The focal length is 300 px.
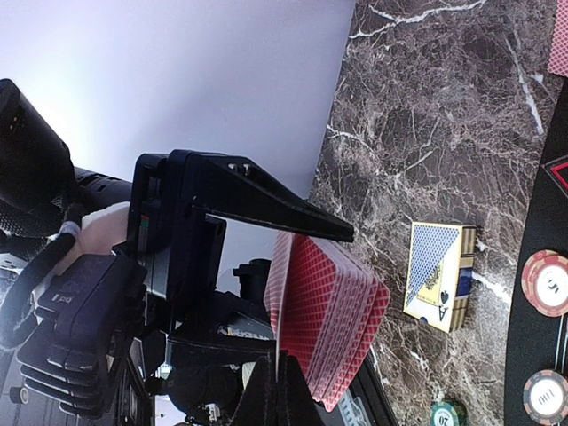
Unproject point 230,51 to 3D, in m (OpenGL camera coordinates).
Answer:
(-0.076, 0.270, -0.453)

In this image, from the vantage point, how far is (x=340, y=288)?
3.99 inches

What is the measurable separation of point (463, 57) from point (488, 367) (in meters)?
0.268

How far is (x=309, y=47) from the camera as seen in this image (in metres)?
0.472

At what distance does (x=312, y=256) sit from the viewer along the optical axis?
12.5cm

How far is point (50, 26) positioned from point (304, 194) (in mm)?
599

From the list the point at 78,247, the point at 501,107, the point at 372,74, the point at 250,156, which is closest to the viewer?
the point at 78,247

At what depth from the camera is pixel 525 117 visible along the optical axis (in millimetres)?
162

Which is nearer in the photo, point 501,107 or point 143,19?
point 501,107

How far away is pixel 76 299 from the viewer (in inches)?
2.61

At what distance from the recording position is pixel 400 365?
0.291 m

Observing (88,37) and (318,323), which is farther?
(88,37)

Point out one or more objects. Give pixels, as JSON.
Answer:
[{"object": "outermost card", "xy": [278, 319]}]

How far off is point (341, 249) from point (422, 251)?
170 millimetres

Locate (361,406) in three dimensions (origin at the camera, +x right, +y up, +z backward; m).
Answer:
(0.118, -0.264, -0.350)

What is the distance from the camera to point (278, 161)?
0.583 meters

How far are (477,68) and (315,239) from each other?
21.9 cm

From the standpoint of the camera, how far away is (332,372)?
0.106 meters
